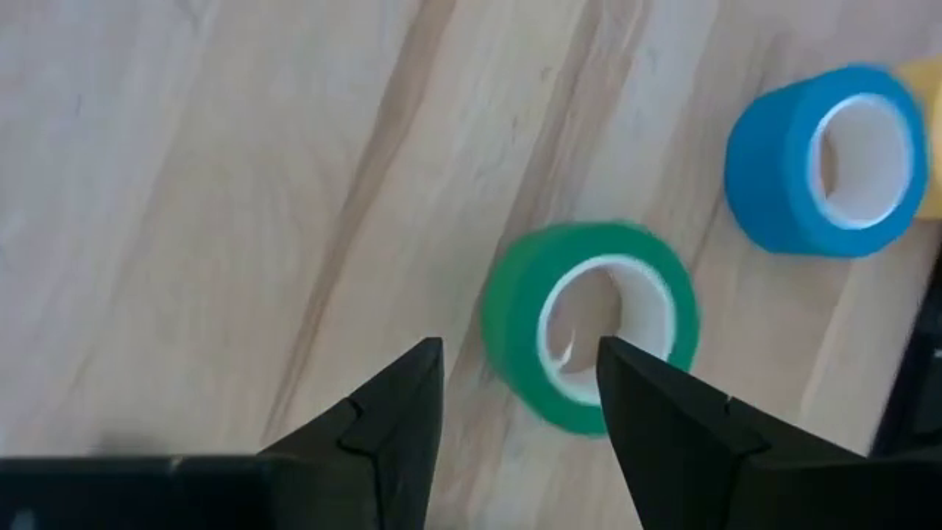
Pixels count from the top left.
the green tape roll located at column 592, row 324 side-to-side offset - 0.03 m to the right
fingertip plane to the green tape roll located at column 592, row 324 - 0.05 m
